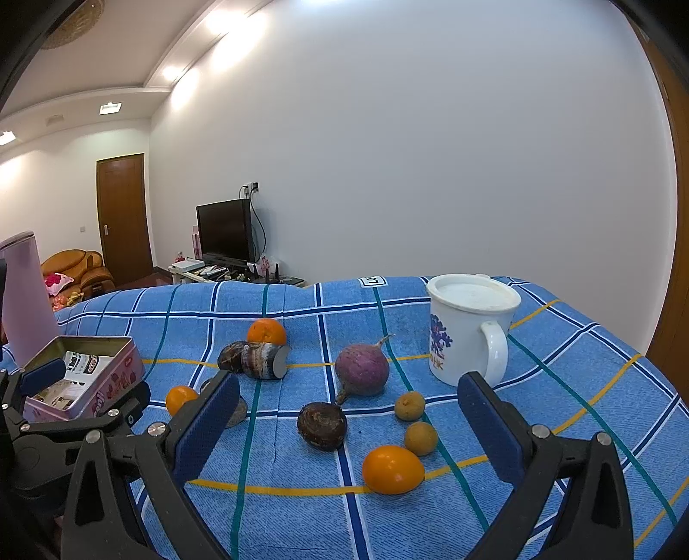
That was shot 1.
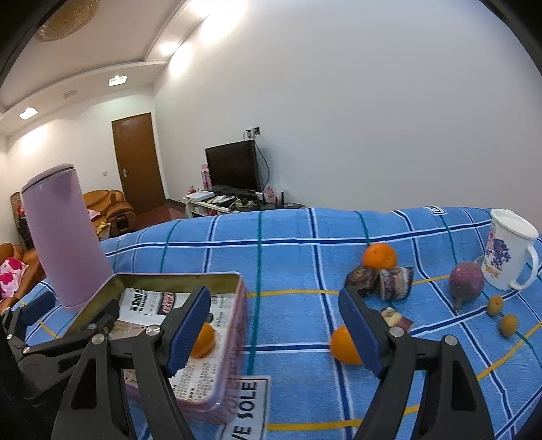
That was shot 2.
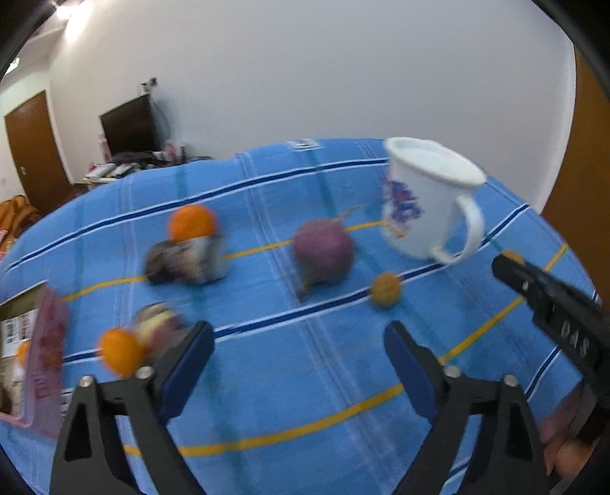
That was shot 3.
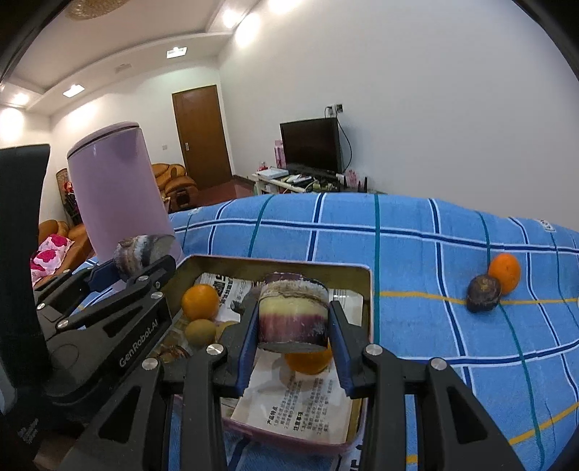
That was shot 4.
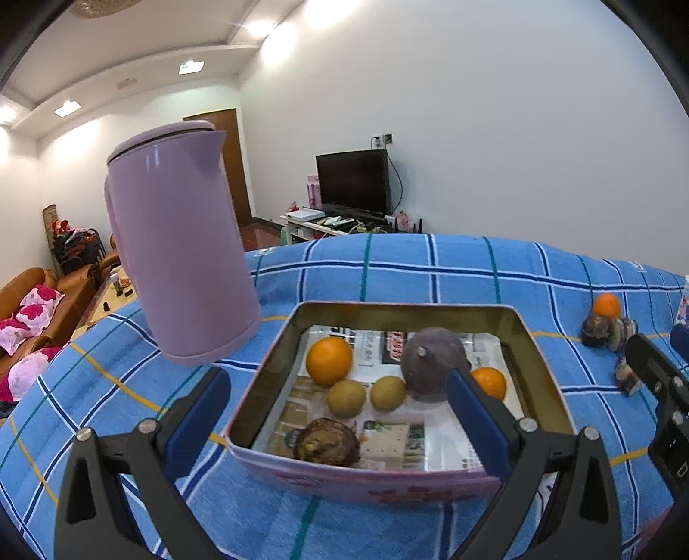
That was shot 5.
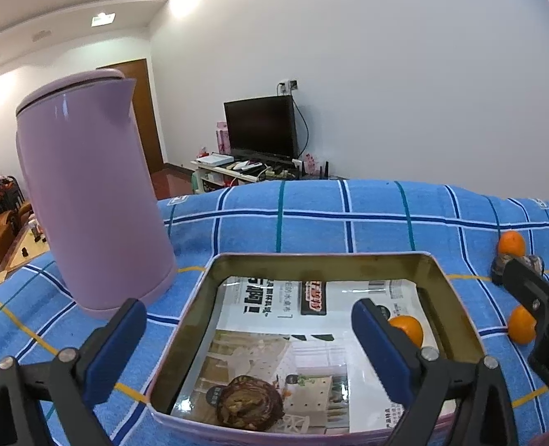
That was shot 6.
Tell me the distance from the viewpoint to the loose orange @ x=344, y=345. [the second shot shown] Depth: 5.7 inches.
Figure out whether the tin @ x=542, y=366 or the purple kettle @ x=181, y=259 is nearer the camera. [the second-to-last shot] It looks like the tin is nearer.
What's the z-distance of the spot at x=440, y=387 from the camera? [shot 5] Around 6.4 inches.
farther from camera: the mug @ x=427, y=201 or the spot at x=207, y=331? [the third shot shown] Farther: the mug @ x=427, y=201
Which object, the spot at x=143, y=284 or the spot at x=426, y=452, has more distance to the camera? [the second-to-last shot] The farther one is the spot at x=143, y=284.
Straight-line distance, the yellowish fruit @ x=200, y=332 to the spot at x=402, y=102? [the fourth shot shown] Best guess: 58.3 inches.
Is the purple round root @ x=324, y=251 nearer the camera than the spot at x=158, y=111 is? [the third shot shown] Yes.
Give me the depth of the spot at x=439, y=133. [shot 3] 31.6 inches, roughly.
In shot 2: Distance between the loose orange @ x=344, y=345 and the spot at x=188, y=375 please Roughly 5.6 inches in a straight line.
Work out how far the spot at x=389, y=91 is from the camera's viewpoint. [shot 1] The spot at x=389, y=91 sits about 39.4 inches away.
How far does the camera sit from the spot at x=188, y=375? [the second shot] Estimated at 5.8 inches.
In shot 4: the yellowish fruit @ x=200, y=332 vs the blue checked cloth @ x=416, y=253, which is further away I think the blue checked cloth.
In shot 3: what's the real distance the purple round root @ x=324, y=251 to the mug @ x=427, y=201 3.8 inches or so.
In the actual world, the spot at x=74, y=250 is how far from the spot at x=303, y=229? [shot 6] Roughly 9.3 inches.
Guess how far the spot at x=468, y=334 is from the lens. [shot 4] That's 5.8 inches.
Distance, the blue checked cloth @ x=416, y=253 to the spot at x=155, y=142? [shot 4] roughly 172.2 inches
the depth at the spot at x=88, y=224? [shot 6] It's roughly 6.7 inches from the lens.
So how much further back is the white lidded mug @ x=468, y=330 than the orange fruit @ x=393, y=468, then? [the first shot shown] That's about 3.1 inches.
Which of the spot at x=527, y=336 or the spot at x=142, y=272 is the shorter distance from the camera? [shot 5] The spot at x=527, y=336 is the nearer one.
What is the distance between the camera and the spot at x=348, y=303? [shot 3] Somewhere near 7.0 inches.
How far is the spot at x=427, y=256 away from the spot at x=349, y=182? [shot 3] Around 4.8 inches.
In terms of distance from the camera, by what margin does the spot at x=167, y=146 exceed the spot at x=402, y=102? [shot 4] Estimated 89.6 inches.
